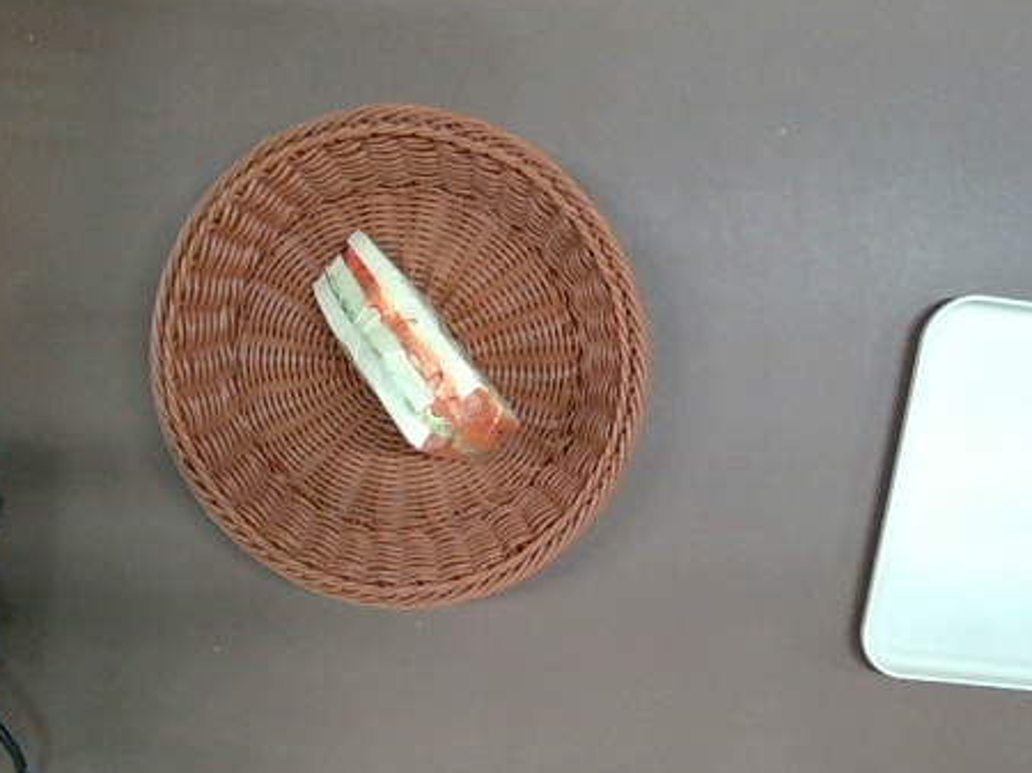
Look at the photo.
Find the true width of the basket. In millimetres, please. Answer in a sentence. To fit around the basket, the fingers should spread 298 mm.
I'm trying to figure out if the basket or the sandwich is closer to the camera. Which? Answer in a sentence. When the basket and the sandwich are compared by distance to the camera, the closer is the sandwich.
